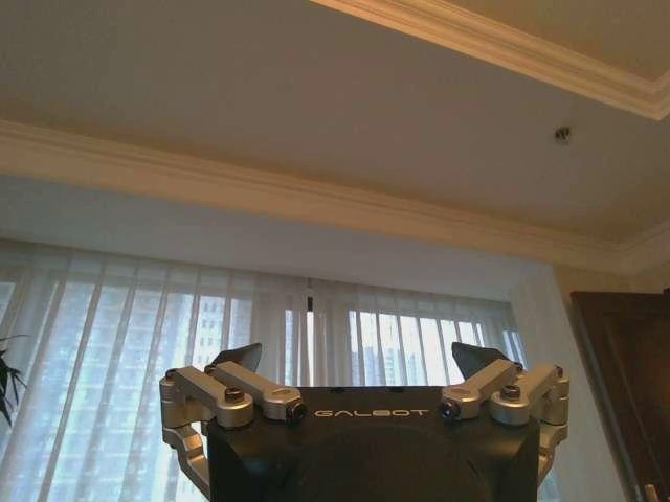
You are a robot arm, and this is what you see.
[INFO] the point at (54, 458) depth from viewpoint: 78.8 in
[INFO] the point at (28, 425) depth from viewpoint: 80.0 in
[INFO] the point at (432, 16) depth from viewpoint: 58.0 in
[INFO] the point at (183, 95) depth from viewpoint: 65.0 in
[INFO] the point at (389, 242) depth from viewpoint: 90.1 in
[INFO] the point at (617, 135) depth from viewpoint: 74.6 in
